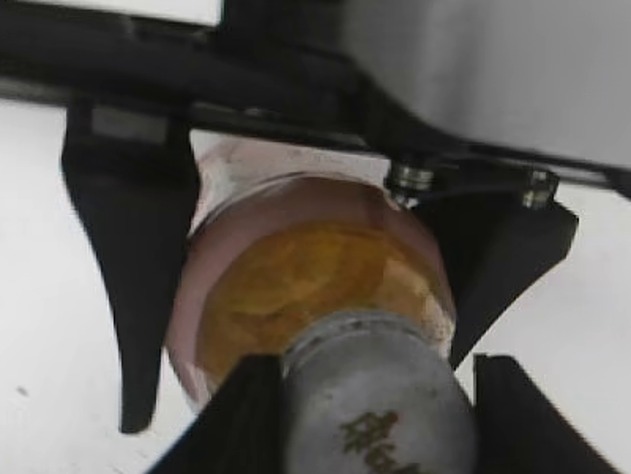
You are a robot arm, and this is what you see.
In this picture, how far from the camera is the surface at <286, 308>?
0.143 metres or so.
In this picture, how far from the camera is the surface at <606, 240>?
0.345 metres or so.
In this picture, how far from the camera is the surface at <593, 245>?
0.344 metres or so.
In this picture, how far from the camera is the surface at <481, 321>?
0.176 metres or so.
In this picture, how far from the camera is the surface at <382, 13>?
0.078 metres or so.
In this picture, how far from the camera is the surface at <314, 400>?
0.105 metres or so.
